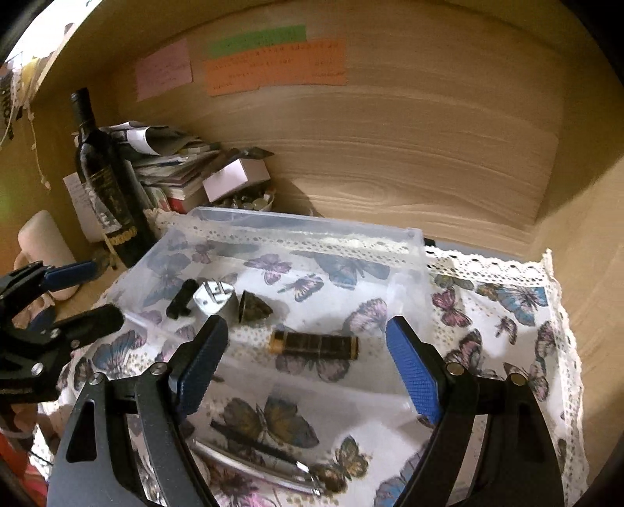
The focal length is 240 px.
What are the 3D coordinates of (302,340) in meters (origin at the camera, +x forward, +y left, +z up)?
(0.199, 0.003, -0.070)

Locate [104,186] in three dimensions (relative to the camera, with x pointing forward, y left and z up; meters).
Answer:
(0.223, 0.265, 0.095)

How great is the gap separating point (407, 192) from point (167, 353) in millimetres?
354

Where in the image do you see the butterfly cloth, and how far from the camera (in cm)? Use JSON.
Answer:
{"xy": [507, 296], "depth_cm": 21.9}

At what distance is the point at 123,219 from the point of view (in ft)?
0.863

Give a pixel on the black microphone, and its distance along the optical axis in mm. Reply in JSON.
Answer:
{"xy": [181, 298], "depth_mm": 231}

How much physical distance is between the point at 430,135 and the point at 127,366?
0.442 m

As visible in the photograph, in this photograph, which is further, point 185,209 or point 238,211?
point 185,209

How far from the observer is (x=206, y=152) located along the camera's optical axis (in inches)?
12.01

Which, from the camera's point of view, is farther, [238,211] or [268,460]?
[238,211]

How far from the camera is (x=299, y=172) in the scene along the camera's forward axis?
0.341 m

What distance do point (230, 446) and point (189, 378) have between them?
0.416ft

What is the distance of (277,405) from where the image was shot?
0.542 feet

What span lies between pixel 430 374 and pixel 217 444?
0.170m

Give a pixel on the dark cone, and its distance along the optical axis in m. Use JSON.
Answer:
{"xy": [254, 308], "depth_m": 0.220}

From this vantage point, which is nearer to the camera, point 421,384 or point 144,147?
point 421,384

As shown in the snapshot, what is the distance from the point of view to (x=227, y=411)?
0.161 meters

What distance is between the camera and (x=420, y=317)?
143 millimetres

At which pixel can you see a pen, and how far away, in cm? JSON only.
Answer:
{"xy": [265, 448], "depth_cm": 13.9}

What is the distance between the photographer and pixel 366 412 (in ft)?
0.516

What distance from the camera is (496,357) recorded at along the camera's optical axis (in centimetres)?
17.0

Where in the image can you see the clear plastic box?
(406, 250)

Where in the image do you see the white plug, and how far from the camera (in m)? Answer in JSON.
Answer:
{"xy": [215, 298], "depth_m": 0.212}
